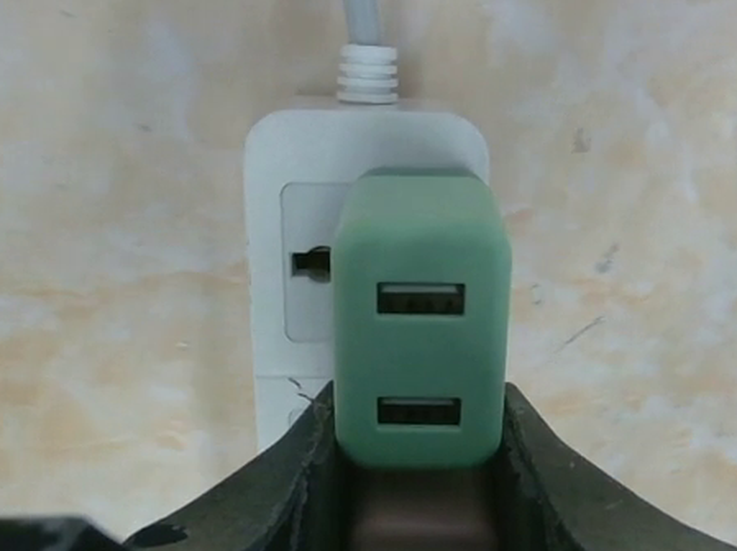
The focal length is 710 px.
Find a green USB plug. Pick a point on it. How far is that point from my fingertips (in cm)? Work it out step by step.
Where the fingertips would meet: pixel (421, 390), depth: about 14.9 cm
Green USB plug: pixel (421, 258), depth: about 9.9 cm
Forward = object depth - fingertip depth = 9.9 - 14.9 = -5.0 cm
Right of the fingertips: about 0.0 cm
Down from the fingertips: about -2.5 cm
Distance = sqrt(forward^2 + right^2 + down^2) = sqrt((-5.0)^2 + 0.0^2 + (-2.5)^2) = 5.6 cm
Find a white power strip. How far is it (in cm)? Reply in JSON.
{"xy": [289, 299], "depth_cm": 13.7}
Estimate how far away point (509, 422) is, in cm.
11.4
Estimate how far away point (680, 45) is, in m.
0.203
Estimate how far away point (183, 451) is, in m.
0.198
